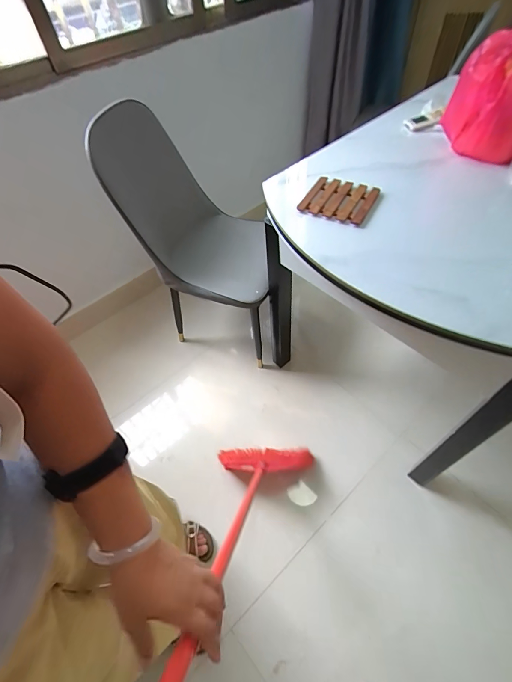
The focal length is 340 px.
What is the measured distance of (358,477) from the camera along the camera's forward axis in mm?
1176

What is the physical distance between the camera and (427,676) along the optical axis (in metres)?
0.864

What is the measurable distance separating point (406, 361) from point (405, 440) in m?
0.360

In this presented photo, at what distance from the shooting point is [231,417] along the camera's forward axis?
133.7 centimetres

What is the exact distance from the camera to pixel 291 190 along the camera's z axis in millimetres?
865

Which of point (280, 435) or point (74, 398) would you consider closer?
point (74, 398)

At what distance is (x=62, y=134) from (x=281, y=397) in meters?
1.209

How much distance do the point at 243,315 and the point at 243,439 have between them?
52.3cm

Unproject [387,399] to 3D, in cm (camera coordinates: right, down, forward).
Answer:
(50.8, 22.7, 130.5)

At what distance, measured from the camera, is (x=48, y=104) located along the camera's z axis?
3.535ft

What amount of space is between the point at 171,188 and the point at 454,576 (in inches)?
62.28

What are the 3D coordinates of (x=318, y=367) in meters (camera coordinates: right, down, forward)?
(0.292, 0.123, 1.576)

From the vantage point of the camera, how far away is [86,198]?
1.253 meters

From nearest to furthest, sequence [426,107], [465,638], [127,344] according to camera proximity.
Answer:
[465,638] < [426,107] < [127,344]

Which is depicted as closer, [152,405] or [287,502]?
[287,502]

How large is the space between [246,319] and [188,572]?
1.185 metres

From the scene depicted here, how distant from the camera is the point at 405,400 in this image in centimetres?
128.4

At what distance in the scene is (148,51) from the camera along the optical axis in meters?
1.148

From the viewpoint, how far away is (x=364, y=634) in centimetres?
93.5

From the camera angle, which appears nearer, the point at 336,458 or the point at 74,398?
the point at 74,398

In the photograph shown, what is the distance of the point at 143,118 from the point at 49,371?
1097 mm

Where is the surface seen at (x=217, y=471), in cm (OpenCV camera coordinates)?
(-14.3, 48.5, 125.7)

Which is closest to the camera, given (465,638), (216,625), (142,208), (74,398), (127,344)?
(74,398)
